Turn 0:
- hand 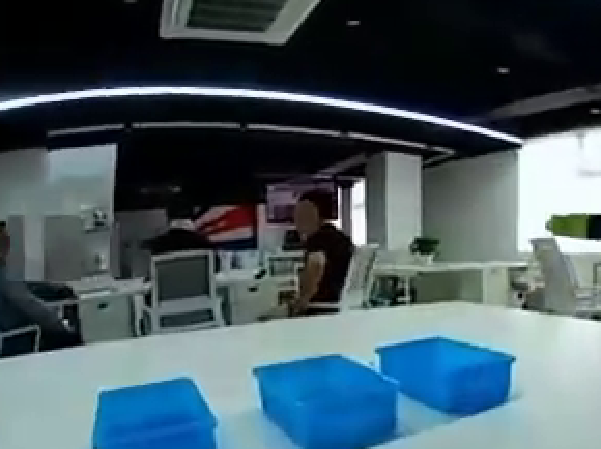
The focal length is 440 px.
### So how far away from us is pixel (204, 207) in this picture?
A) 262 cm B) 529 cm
B)

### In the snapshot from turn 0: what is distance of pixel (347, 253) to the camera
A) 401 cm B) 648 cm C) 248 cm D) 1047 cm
C)

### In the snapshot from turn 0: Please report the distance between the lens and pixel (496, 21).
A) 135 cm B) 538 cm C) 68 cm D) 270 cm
D)

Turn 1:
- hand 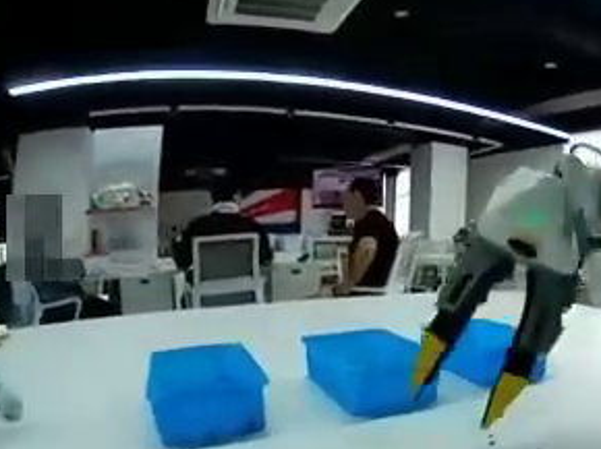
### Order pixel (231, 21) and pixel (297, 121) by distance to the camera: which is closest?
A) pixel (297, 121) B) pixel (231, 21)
B)

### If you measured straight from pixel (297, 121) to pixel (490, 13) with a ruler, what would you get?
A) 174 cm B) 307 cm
B)

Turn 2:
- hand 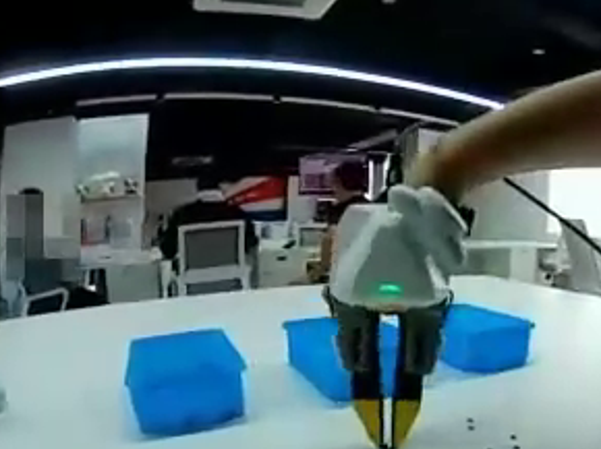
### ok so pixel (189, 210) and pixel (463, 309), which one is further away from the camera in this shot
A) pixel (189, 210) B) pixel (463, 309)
A)

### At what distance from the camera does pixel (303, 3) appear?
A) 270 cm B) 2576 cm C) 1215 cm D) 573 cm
A)

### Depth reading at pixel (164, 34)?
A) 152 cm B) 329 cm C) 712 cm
B)

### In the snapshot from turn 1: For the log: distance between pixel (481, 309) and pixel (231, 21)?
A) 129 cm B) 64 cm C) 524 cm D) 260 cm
D)

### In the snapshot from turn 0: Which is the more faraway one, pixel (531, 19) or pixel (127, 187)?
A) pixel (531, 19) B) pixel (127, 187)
B)

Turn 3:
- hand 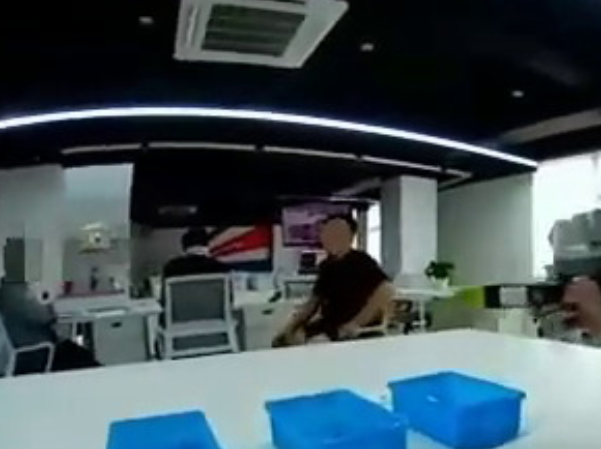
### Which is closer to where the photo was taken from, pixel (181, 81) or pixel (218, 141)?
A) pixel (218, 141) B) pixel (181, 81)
B)

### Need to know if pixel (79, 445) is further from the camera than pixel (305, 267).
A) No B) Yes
A)

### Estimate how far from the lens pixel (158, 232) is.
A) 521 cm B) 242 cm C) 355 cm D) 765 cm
A)

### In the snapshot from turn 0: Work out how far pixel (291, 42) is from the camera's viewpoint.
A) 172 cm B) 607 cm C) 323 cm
C)

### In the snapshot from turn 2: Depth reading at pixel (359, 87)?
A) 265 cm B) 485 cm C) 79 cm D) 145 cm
B)

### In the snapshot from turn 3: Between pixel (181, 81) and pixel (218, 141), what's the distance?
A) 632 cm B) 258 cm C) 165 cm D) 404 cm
C)

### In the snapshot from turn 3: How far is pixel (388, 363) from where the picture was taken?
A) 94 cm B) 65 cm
A)

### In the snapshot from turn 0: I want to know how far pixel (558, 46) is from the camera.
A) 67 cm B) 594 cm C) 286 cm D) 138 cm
C)

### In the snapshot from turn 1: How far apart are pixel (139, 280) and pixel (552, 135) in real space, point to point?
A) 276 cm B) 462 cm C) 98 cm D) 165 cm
B)

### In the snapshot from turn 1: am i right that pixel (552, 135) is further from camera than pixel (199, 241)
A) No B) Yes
B)

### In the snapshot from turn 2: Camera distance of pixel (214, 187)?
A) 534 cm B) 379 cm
A)

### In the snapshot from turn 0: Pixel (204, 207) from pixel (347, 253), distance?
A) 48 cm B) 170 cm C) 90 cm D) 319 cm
D)

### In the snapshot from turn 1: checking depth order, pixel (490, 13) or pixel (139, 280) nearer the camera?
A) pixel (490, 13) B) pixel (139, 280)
A)

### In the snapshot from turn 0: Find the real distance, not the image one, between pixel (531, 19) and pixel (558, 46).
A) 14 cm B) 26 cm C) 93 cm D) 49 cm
D)

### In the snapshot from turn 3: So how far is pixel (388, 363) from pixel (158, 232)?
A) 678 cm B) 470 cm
B)

